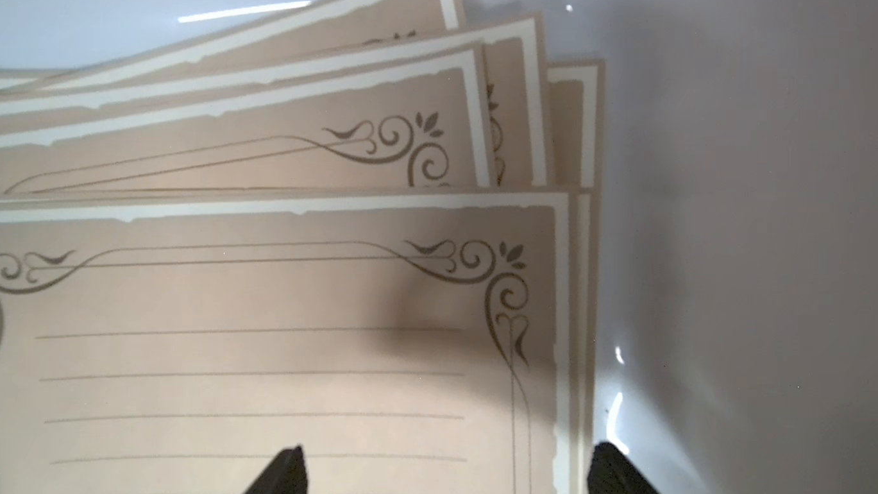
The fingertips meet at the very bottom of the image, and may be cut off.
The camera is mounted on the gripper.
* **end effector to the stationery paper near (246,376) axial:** 0.030 meters.
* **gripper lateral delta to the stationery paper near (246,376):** Left 0.056 meters.
